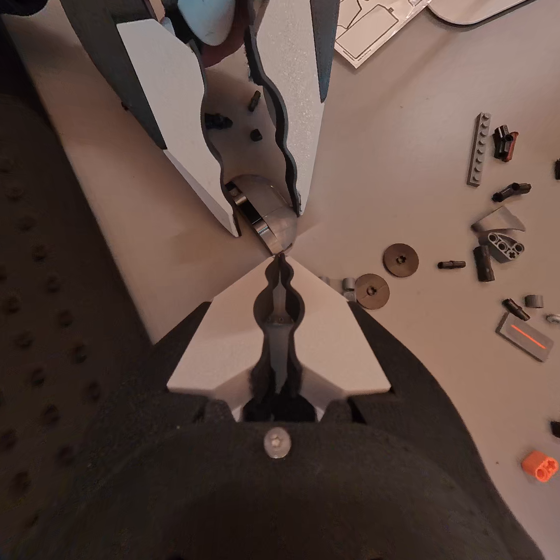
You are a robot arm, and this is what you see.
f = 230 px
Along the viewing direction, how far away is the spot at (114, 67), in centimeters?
Roughly 9.0 cm from the viewpoint.

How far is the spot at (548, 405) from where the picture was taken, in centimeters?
Around 14.6 cm.

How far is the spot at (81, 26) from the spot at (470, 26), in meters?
It's about 0.298 m.

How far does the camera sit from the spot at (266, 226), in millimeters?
Approximately 158 mm.

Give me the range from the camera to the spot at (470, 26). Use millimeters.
The camera is 206 mm from the spot at (470, 26).

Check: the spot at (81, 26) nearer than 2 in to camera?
No.

